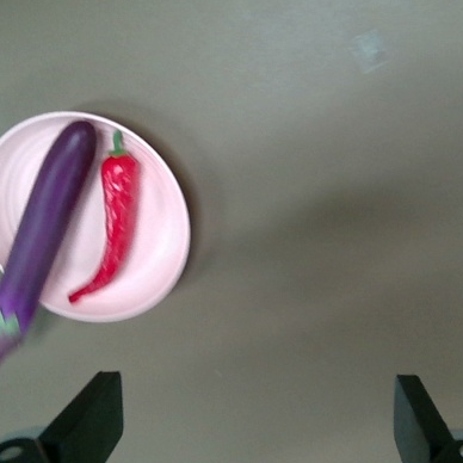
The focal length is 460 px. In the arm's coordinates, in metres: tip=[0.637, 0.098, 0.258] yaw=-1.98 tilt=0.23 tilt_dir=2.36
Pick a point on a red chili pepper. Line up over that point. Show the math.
Red chili pepper: at (121, 167)
Going straight down, the gripper lands at: (302, 187)
Gap right in the picture ~ -0.160 m
Gap up in the picture ~ 0.023 m
Picture right, in the arm's axes = (cos(yaw), sin(yaw)) = (cos(-1.98), sin(-1.98)) = (-0.398, -0.917)
Picture up, in the arm's axes = (-sin(yaw), cos(yaw)) = (0.917, -0.398)
Move = gap right * picture right + gap up * picture up = -0.160 * (-0.398, -0.917) + 0.023 * (0.917, -0.398) = (0.085, 0.138) m
Goal = tip + move = (0.637, 0.098) + (0.085, 0.138) = (0.722, 0.236) m
Distance to move = sqrt(0.085**2 + 0.138**2) = 0.162 m
Lined up to begin with (within 0.02 m)? 0.162 >= 0.02, so no
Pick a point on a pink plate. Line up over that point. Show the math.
Pink plate: at (152, 269)
Going straight down, the gripper lands at: (302, 187)
Gap right in the picture ~ -0.150 m
Gap up in the picture ~ -0.081 m
Picture right, in the arm's axes = (cos(yaw), sin(yaw)) = (cos(-1.98), sin(-1.98)) = (-0.398, -0.917)
Picture up, in the arm's axes = (-sin(yaw), cos(yaw)) = (0.917, -0.398)
Move = gap right * picture right + gap up * picture up = -0.150 * (-0.398, -0.917) + (-0.081) * (0.917, -0.398) = (-0.015, 0.170) m
Goal = tip + move = (0.637, 0.098) + (-0.015, 0.170) = (0.622, 0.268) m
Distance to move = sqrt((-0.015)**2 + 0.170**2) = 0.171 m
Lined up to begin with (within 0.02 m)? 0.171 >= 0.02, so no
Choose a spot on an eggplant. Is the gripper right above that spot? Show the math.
Eggplant: at (62, 176)
Going straight down, the gripper lands at: (302, 187)
Gap right in the picture ~ -0.207 m
Gap up in the picture ~ 0.019 m
Picture right, in the arm's axes = (cos(yaw), sin(yaw)) = (cos(-1.98), sin(-1.98)) = (-0.398, -0.917)
Picture up, in the arm's axes = (-sin(yaw), cos(yaw)) = (0.917, -0.398)
Move = gap right * picture right + gap up * picture up = -0.207 * (-0.398, -0.917) + 0.019 * (0.917, -0.398) = (0.100, 0.182) m
Goal = tip + move = (0.637, 0.098) + (0.100, 0.182) = (0.737, 0.280) m
Distance to move = sqrt(0.100**2 + 0.182**2) = 0.208 m
Lined up (within 0.02 m)? 0.208 >= 0.02, so no
